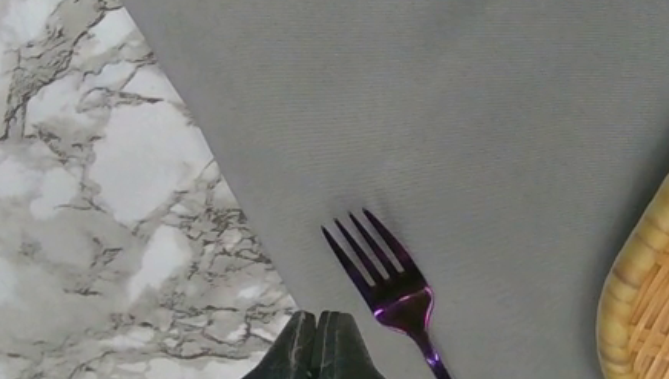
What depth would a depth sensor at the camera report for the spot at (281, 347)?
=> 0.117 m
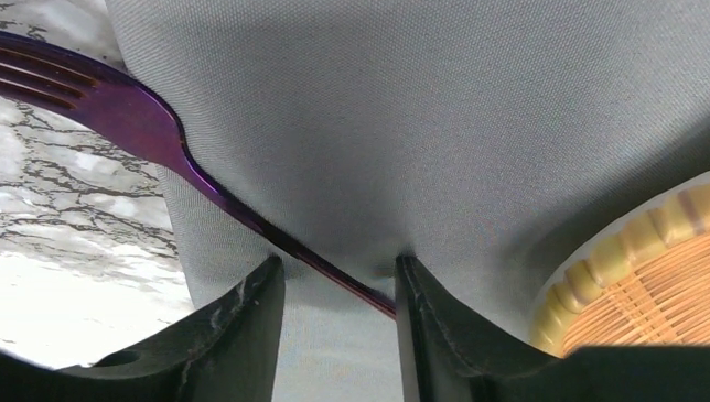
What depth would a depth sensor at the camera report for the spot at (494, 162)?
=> 0.117 m
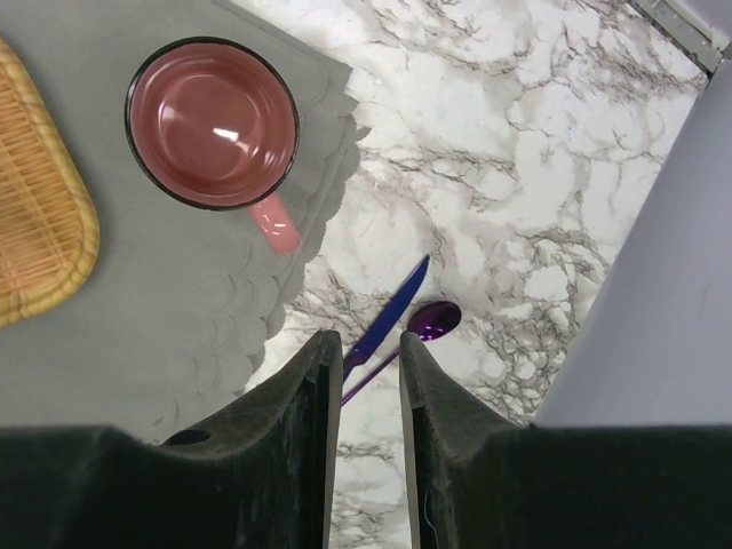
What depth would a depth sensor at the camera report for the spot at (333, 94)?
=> 0.379 m
